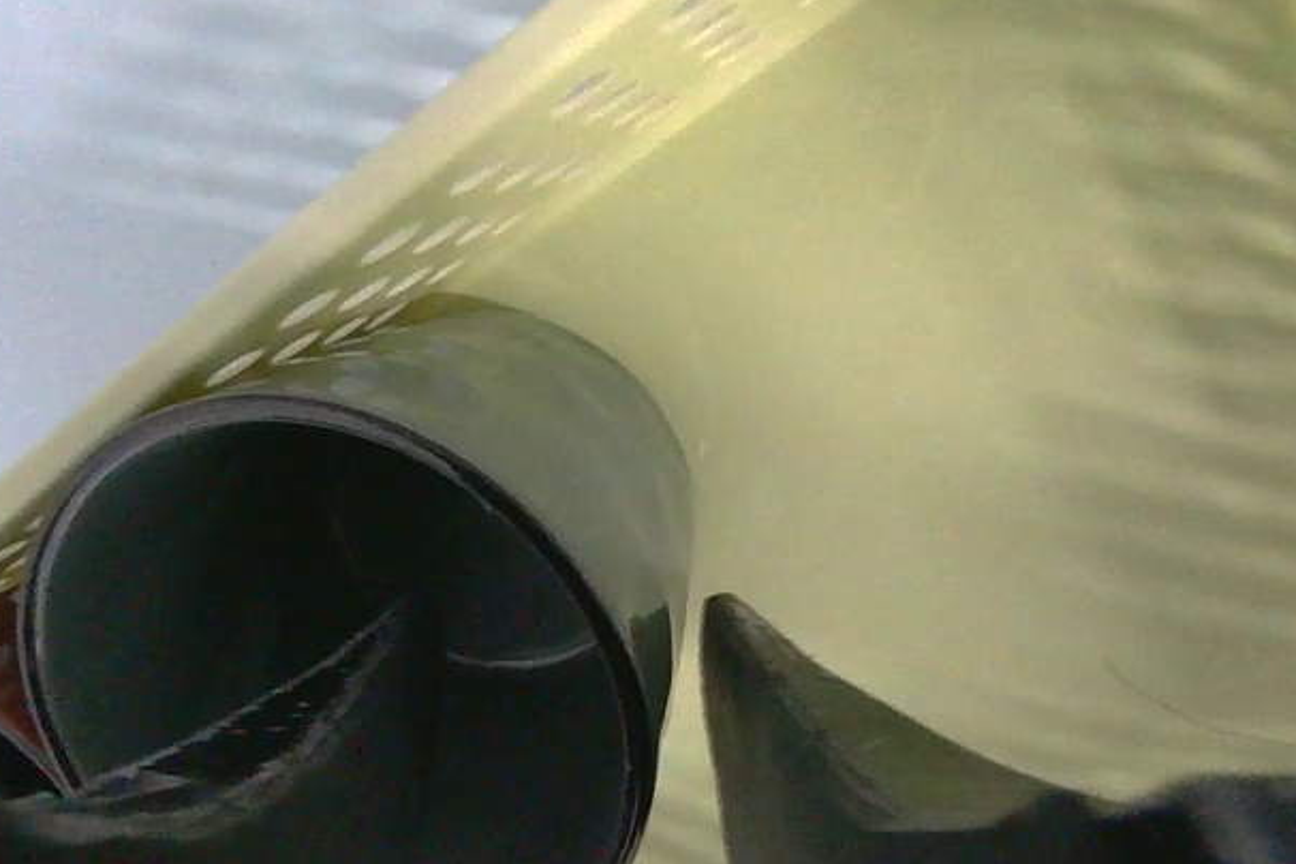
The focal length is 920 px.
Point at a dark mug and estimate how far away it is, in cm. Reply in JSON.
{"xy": [236, 548], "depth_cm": 16.6}
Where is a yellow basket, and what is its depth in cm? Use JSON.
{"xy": [1010, 255], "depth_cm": 16.0}
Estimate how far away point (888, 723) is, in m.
0.095
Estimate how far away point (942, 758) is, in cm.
8.4
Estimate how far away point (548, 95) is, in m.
0.098
